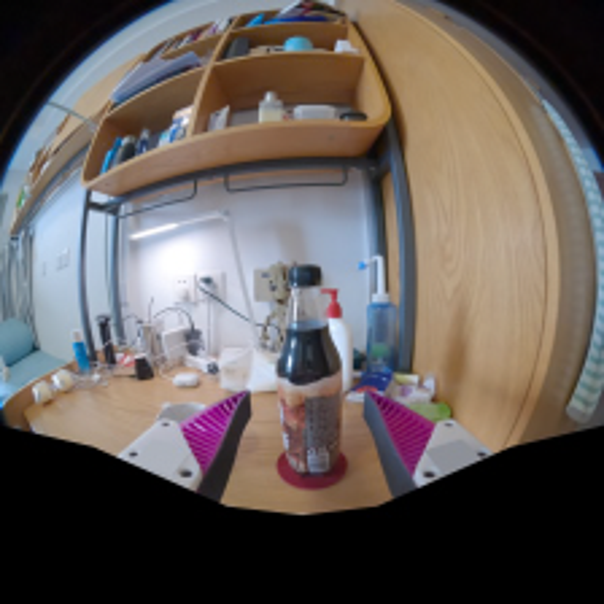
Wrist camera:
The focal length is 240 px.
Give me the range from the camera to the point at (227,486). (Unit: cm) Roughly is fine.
20 centimetres
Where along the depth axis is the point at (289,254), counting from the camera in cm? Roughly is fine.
65 centimetres
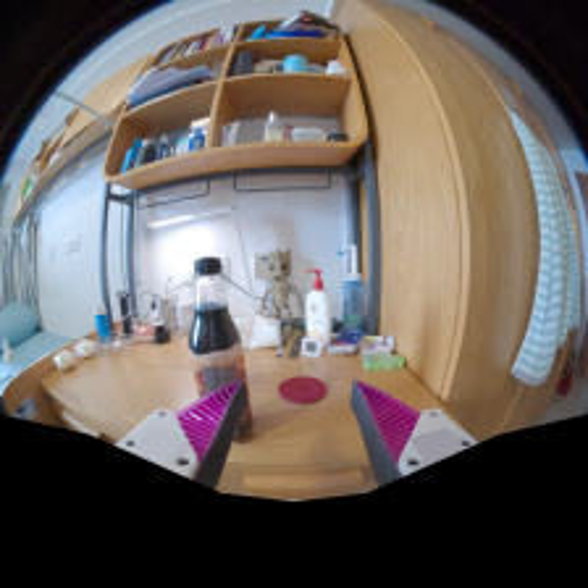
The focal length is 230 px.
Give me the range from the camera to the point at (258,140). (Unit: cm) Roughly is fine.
72 centimetres
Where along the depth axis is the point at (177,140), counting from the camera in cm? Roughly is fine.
68 centimetres
